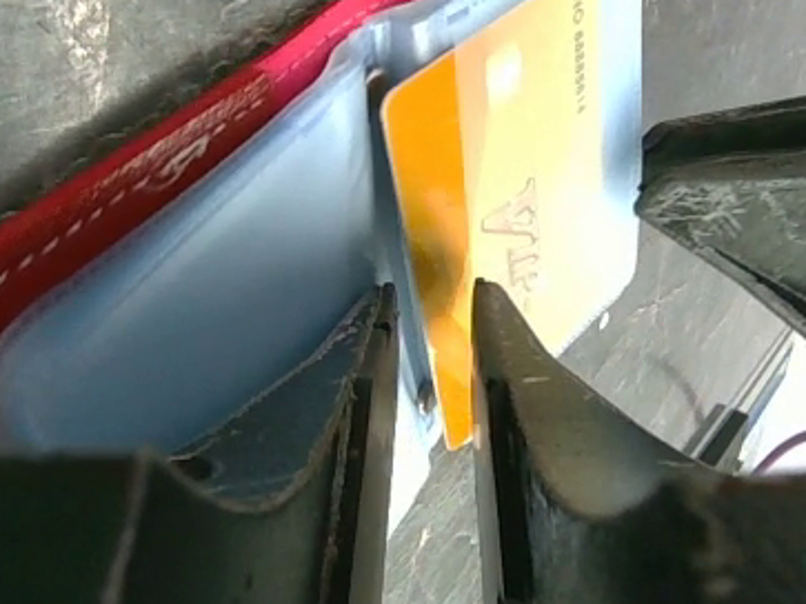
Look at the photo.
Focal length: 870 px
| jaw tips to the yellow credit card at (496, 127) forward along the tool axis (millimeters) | 23 |
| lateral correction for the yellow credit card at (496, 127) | right |
